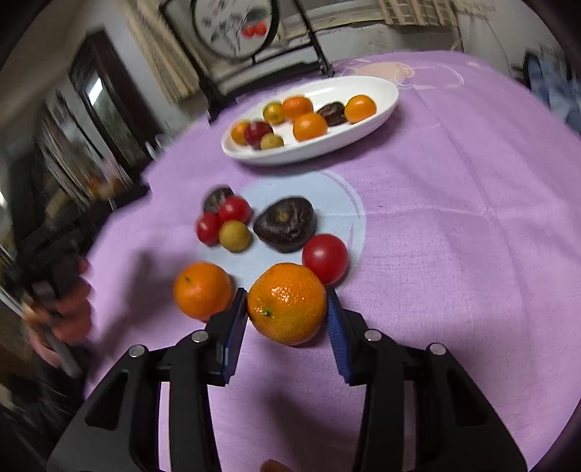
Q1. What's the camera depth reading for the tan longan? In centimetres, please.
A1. 17.7

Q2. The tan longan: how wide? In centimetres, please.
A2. 2.9

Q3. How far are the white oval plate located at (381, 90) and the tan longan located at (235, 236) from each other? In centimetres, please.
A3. 27.6

